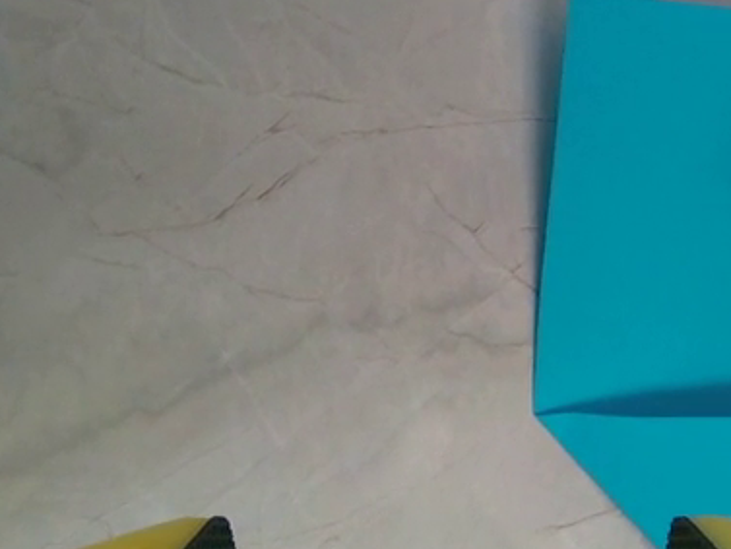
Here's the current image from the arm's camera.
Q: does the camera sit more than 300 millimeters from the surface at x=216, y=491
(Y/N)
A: N.
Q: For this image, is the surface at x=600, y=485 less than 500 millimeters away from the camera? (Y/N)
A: Y.
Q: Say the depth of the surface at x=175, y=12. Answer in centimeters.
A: About 12.9 centimeters.
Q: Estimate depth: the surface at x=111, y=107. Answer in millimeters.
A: About 125 millimeters.
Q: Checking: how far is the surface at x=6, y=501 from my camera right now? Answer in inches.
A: About 4.8 inches.
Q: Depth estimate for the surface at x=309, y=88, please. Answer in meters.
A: About 0.142 meters.
